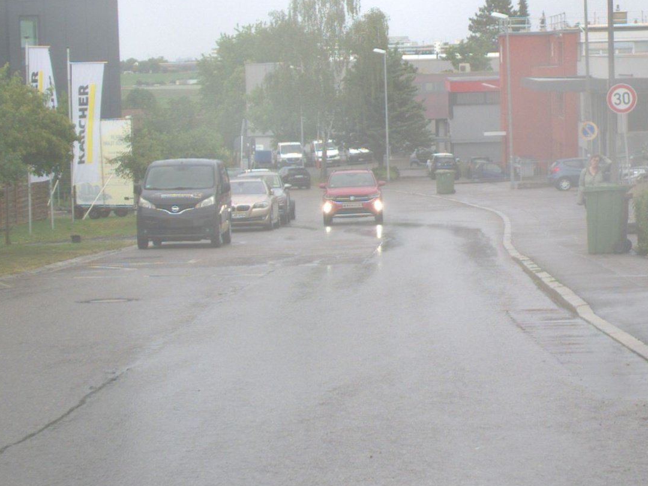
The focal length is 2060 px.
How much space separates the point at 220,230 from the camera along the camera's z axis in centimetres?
4157

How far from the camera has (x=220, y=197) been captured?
41533 millimetres

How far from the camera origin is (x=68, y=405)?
1339cm

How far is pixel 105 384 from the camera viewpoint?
48.4 feet

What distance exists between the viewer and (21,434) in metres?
12.0

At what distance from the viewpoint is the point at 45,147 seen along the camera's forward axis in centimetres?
3720

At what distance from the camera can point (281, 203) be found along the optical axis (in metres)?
55.9

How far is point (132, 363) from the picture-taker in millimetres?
16129
